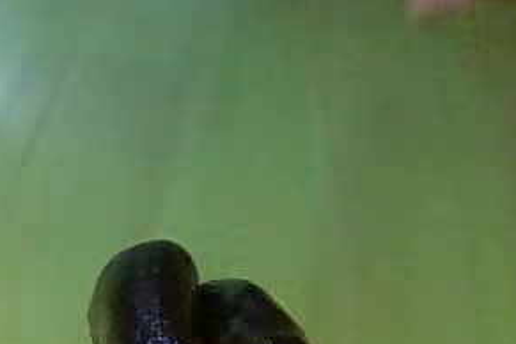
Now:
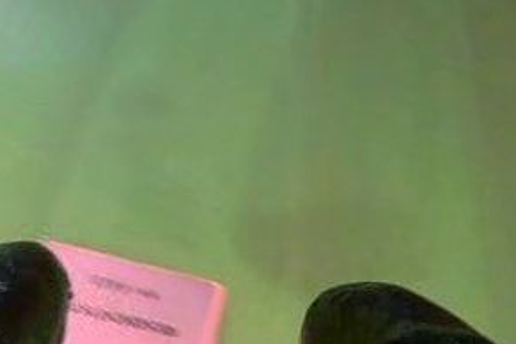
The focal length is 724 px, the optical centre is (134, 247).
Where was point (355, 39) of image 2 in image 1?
[389, 183]
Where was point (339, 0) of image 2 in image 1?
[368, 142]
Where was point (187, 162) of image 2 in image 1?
hidden
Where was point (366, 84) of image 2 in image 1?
[405, 230]
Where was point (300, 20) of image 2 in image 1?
[332, 167]
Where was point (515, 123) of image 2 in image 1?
out of view
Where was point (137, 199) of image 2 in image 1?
out of view
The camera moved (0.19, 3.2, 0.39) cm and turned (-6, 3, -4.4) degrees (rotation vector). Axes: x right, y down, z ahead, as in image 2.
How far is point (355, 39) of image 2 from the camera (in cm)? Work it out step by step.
Match in image 1: (389, 183)
Lens distortion: small
Corrected for the turn = (389, 183) rotated by (6, -3, 4.4) degrees = (357, 126)
Disparity in y = 126 - 39 = 87 px
Pixels from centre = 126 - 247 = -121 px
Depth = (focal length * move down - pixels from centre * move ahead) / disparity = (724 * 3.2 - (-121) * 0.39) / 87 = (2316.8 - (-47.19)) / 87 = 2363.99 / 87 = 27.2 cm
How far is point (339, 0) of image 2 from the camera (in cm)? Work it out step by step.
Match in image 1: (368, 142)
Lens distortion: small
Corrected for the turn = (368, 142) rotated by (6, -3, 4.4) degrees = (341, 83)
Disparity in y = 83 - 0 = 83 px
Pixels from centre = 83 - 247 = -164 px
Depth = (focal length * move down - pixels from centre * move ahead) / disparity = (724 * 3.2 - (-164) * 0.39) / 83 = (2316.8 - (-63.96)) / 83 = 2380.76 / 83 = 28.7 cm
